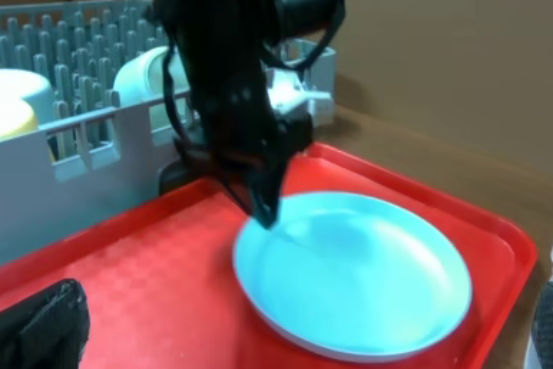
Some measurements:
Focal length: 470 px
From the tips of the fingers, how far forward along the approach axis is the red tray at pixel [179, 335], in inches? 6.1 inches
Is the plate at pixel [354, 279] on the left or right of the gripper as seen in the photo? Right
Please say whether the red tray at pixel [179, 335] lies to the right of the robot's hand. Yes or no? No
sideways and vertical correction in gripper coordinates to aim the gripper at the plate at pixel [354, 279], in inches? 1.3 inches right, 7.5 inches down
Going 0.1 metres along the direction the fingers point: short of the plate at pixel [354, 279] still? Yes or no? Yes
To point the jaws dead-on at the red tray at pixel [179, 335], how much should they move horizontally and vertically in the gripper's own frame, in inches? 3.5 inches left, 7.2 inches down
